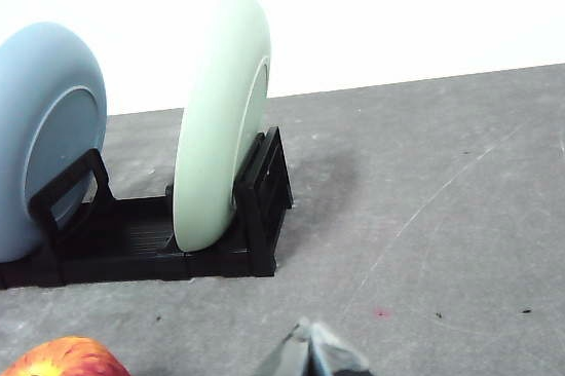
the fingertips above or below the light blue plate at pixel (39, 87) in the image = Below
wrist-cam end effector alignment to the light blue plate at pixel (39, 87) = Left by 18.7 centimeters and up by 5.8 centimeters
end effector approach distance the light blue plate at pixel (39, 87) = 22.4 centimeters
